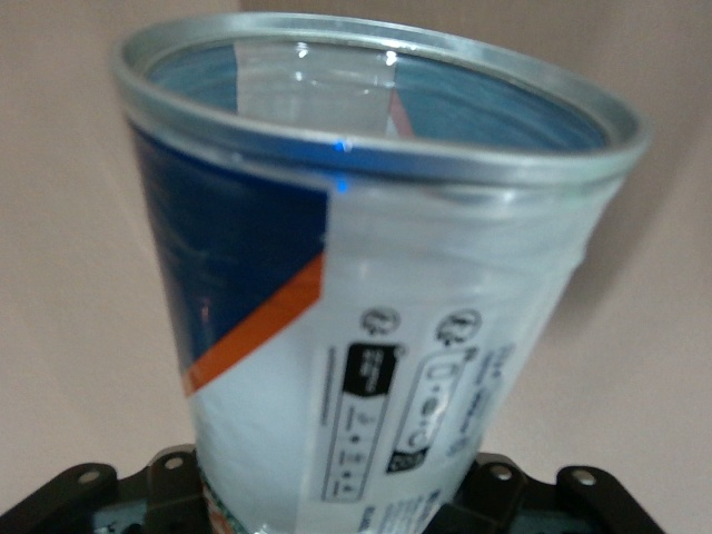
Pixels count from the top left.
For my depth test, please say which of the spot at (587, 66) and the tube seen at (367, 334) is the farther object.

The spot at (587, 66)

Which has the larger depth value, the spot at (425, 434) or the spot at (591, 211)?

The spot at (591, 211)

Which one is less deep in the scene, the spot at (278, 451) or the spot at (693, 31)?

The spot at (278, 451)

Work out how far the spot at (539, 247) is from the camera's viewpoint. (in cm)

7.9 centimeters

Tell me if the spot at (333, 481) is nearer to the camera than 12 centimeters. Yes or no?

Yes

